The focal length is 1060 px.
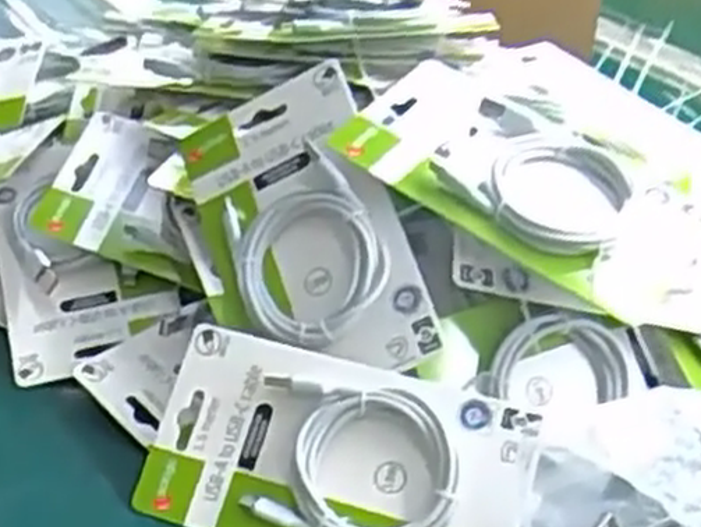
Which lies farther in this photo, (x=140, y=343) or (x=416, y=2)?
(x=416, y=2)

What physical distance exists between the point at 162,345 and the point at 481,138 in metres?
0.208

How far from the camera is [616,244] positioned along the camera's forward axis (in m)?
0.517

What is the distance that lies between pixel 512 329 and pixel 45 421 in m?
0.255

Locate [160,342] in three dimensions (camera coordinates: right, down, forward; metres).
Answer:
(-0.107, 0.044, 0.592)

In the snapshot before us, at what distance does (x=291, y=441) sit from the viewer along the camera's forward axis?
1.667 ft

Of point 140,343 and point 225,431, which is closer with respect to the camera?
point 225,431

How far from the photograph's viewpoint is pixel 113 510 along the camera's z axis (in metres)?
0.506

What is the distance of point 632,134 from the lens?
0.851 m

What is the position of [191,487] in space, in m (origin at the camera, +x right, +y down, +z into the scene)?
(-0.077, 0.109, 0.507)

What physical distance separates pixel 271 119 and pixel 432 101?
88mm

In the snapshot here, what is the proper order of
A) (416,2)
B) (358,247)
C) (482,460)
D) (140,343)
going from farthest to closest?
(416,2) > (140,343) > (358,247) > (482,460)

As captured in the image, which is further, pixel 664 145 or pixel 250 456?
pixel 664 145

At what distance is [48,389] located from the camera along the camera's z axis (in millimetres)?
583

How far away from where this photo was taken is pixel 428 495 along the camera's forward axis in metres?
0.485

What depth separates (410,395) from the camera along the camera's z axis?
1.656ft

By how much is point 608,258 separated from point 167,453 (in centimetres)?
23.3

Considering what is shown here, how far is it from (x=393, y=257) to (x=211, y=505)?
15.1 cm

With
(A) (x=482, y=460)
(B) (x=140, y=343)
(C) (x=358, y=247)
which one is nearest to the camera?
(A) (x=482, y=460)

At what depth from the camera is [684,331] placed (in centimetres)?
55.8

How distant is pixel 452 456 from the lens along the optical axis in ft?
1.600

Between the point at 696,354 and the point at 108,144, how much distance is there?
36.8 cm

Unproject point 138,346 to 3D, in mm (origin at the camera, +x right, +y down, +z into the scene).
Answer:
(-120, 47, 595)
